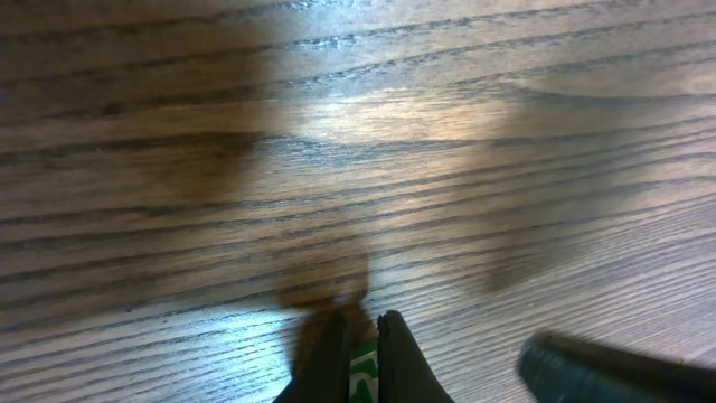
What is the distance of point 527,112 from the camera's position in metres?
0.10

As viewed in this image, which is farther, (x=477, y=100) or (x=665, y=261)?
(x=665, y=261)

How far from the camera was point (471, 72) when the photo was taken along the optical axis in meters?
0.09

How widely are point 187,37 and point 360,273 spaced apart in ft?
0.22

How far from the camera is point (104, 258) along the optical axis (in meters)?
0.07

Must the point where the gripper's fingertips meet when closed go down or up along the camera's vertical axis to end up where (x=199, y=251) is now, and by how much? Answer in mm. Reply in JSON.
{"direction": "up", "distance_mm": 23}

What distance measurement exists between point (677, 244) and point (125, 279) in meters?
0.20

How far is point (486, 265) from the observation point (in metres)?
0.12

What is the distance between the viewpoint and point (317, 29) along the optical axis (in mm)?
71

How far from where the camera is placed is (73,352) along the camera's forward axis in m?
0.08

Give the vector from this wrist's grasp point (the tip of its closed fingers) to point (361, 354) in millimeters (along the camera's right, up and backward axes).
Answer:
(2, -12, -14)

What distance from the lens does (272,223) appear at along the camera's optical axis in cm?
8.5

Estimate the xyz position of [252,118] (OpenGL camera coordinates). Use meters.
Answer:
(-0.022, 0.017, -0.074)

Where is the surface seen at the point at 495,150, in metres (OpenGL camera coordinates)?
(0.037, 0.014, -0.099)

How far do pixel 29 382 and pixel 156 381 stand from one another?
2.5cm

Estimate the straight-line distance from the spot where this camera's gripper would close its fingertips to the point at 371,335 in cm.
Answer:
1.9

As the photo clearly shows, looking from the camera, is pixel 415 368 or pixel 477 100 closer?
pixel 415 368

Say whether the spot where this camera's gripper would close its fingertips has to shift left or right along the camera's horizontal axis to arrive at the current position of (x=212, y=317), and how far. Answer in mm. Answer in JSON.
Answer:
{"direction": "left", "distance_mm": 36}

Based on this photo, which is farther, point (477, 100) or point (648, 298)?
point (648, 298)

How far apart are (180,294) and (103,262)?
17mm

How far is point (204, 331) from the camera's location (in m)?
0.09

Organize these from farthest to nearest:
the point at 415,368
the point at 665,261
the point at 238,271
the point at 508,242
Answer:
the point at 665,261, the point at 508,242, the point at 238,271, the point at 415,368

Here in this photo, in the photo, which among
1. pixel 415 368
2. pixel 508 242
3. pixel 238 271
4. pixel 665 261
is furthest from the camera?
pixel 665 261

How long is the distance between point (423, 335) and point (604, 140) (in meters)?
0.09

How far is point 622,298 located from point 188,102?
18.3 cm

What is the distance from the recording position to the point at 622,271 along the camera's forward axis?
0.15 m

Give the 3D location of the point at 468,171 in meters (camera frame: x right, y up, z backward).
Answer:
(0.029, 0.008, -0.099)
